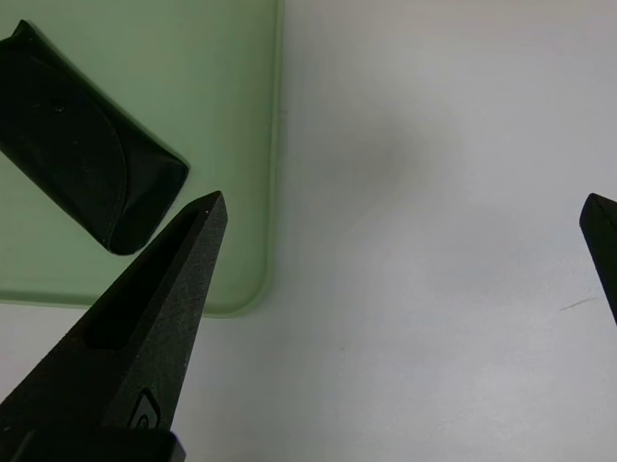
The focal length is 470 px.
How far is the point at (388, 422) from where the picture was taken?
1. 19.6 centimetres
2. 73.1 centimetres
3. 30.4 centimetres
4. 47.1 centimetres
3
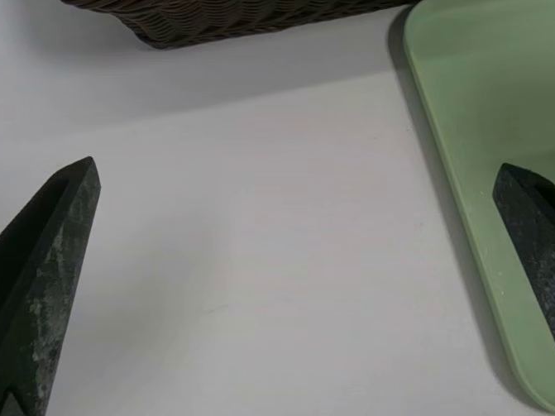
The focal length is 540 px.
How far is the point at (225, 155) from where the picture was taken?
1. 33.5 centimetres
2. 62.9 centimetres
1
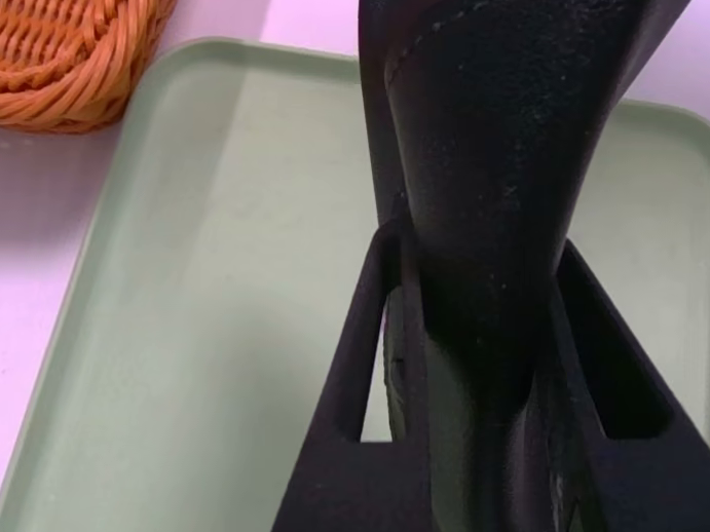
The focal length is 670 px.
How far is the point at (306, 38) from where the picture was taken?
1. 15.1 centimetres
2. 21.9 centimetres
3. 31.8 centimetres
3
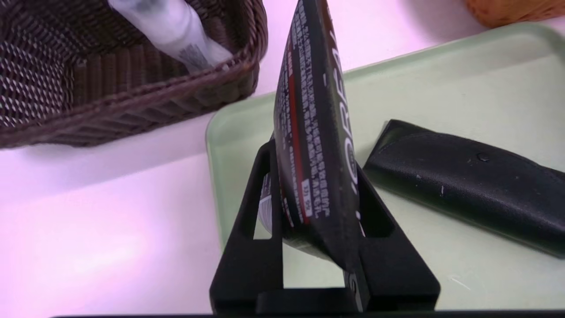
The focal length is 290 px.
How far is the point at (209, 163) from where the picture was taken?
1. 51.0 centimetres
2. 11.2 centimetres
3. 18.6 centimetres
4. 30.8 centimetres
4
